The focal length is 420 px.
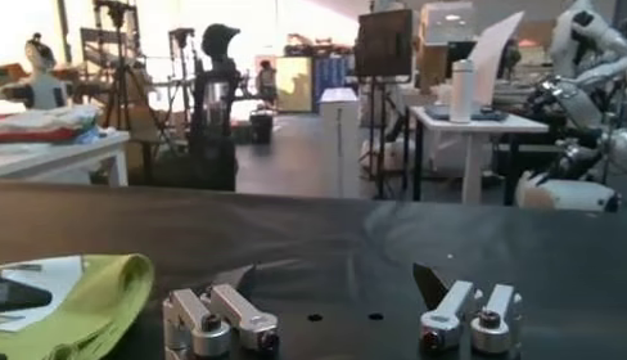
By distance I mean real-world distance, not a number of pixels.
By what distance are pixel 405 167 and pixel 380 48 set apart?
1.405 metres

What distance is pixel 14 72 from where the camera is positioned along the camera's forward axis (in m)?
3.890

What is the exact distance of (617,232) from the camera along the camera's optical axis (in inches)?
20.68

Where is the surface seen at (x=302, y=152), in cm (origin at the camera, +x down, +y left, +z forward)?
(-30.6, 12.0, 468.4)

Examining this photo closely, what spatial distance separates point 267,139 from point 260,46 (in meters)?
2.633

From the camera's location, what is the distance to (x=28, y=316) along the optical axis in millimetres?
314

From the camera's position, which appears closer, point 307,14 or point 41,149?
point 41,149

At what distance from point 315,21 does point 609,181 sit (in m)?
5.483

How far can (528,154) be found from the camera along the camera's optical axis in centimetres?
355.9

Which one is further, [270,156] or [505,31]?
[270,156]

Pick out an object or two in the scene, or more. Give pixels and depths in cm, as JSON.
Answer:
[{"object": "shirt", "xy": [84, 318], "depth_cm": 31.7}]

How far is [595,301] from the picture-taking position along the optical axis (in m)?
0.376

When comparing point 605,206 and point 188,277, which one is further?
point 605,206

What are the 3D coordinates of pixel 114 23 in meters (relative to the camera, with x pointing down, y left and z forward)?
(-1.023, 1.301, 2.751)

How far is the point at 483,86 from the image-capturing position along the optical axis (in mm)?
2230

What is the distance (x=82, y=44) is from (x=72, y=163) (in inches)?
173.84

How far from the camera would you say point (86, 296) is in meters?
0.330

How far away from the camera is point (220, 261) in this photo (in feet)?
1.510
